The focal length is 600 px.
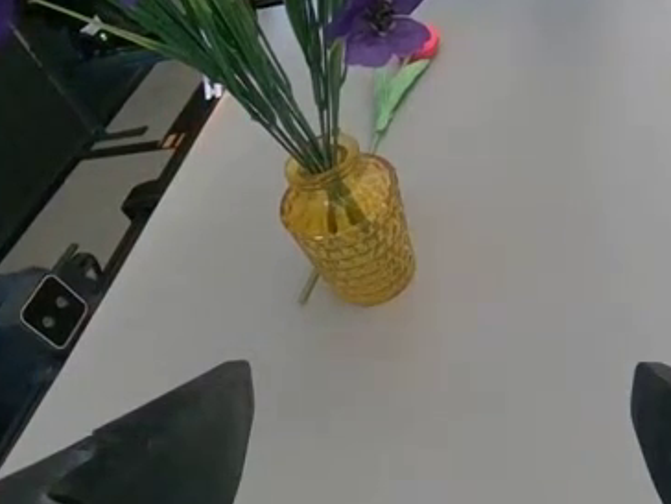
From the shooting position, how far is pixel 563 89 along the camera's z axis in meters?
0.465

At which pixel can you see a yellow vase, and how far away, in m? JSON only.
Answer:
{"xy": [349, 226], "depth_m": 0.339}

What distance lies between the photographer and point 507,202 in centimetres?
40.5

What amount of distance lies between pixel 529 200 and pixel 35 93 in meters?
2.514

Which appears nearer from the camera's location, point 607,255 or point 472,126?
point 607,255

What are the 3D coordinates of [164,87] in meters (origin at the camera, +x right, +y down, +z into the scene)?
(-0.774, -0.750, 2.861)

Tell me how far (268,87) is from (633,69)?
325 millimetres

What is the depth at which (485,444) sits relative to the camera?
0.295 meters

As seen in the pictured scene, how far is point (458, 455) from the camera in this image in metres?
0.296

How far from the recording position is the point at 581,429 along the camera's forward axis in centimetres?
28.2

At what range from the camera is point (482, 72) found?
1.700 ft

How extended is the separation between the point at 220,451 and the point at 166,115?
2.719 m

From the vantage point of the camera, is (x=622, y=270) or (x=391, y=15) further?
(x=622, y=270)

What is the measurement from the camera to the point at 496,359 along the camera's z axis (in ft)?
1.070

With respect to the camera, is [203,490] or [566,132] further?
[566,132]

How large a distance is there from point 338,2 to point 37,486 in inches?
8.40

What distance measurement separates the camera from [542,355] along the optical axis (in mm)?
317

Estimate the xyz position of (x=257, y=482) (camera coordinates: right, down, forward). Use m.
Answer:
(-0.043, 0.127, 0.327)
